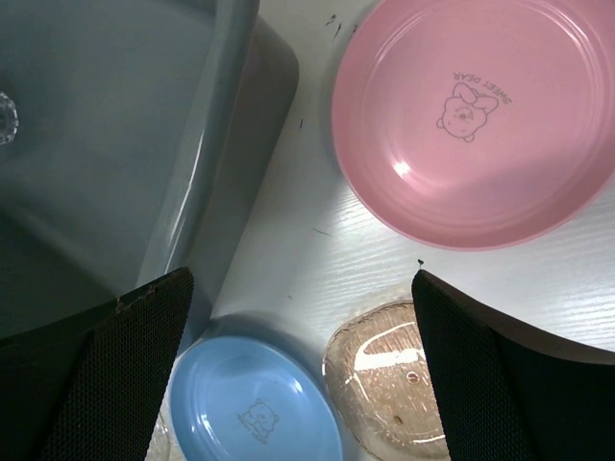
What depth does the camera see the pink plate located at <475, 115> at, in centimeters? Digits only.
27.4
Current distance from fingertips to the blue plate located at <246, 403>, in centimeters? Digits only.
30.2
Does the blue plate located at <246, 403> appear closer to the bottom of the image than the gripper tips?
yes
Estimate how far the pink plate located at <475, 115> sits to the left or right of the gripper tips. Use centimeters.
12.1 to the right
